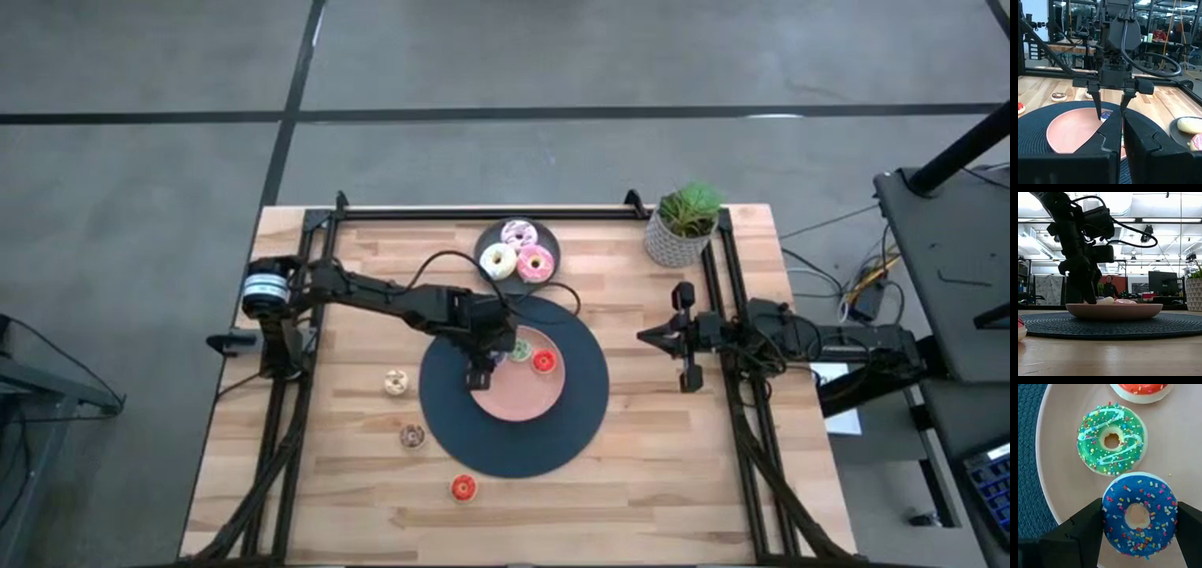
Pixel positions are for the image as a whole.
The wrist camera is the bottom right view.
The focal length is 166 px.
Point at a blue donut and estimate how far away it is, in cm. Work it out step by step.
Location: (1138, 515)
Edge pixels: (1140, 472), (1140, 556)
Span in the image = 556 − 472 = 84 px
Real span ≈ 4.5 cm
Distance = focal length × real span ÷ span in the image = 166 × 4.5 ÷ 84 = 8.9 cm
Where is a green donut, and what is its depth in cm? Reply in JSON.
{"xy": [1112, 438], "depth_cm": 11.5}
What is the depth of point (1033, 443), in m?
0.133
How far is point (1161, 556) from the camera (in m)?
0.112
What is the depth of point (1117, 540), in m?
0.088
